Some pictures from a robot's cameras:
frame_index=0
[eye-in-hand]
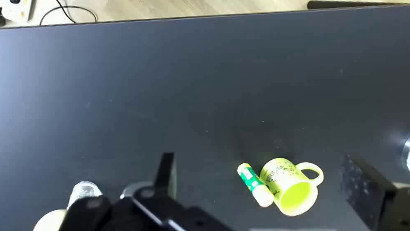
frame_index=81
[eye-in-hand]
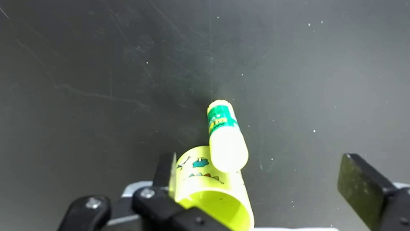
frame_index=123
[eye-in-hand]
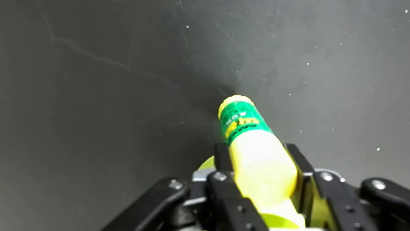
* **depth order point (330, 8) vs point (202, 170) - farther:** Point (330, 8)
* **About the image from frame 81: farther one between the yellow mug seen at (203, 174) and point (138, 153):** Point (138, 153)
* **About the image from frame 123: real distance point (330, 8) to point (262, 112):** 9.7 cm
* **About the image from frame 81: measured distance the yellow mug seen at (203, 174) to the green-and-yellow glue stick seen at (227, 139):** 5.9 cm
